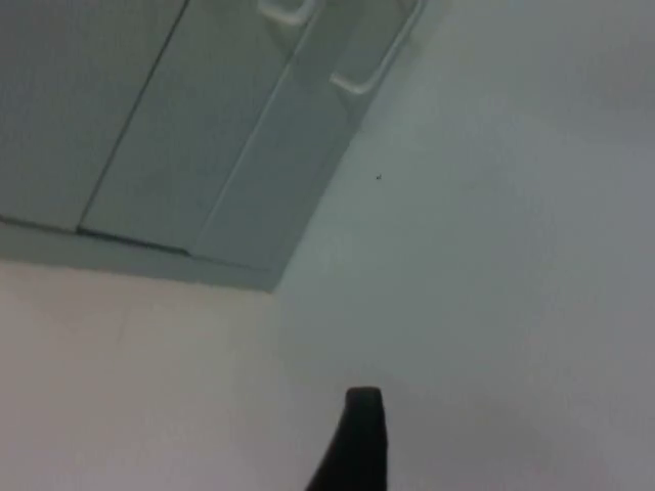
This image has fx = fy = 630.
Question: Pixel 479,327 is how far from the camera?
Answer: Roughly 35.5 cm

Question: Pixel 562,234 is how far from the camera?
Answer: Roughly 34.2 cm

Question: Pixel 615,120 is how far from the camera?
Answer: Roughly 33.8 cm

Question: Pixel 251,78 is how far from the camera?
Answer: Roughly 30.5 cm

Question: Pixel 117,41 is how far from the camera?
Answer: Roughly 24.0 cm

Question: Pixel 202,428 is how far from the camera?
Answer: Roughly 43.9 cm

